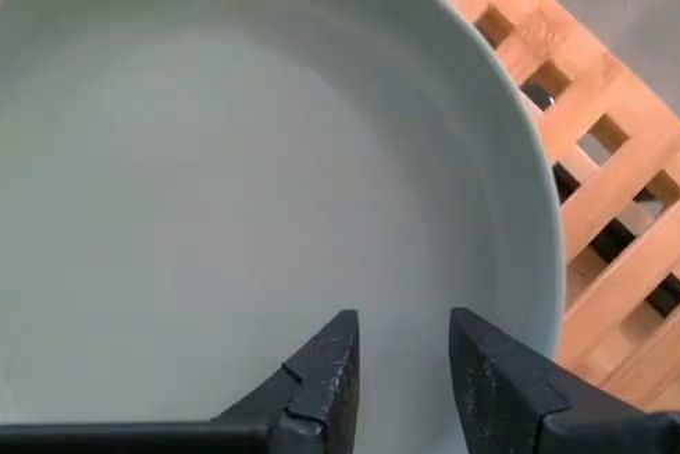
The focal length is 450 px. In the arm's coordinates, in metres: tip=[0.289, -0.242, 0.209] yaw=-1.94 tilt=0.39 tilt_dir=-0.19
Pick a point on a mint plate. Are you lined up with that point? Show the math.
Mint plate: pixel (217, 209)
Going straight down, the gripper lands at: (405, 312)
Error right in the picture ≈ -0.063 m
Error up in the picture ≈ 0.033 m
Picture right, in the arm's axes = (cos(yaw), sin(yaw)) = (cos(-1.94), sin(-1.94)) = (-0.361, -0.933)
Picture up, in the arm's axes = (-sin(yaw), cos(yaw)) = (0.933, -0.361)
Move = error right × picture right + error up × picture up = -0.063 × (-0.361, -0.933) + 0.033 × (0.933, -0.361) = (0.054, 0.047) m
Goal = tip + move = (0.289, -0.242) + (0.054, 0.047) = (0.343, -0.195) m
Distance to move = √(0.054² + 0.047²) = 0.072 m
Lined up (within 0.02 m)? 0.072 ≥ 0.02, so no
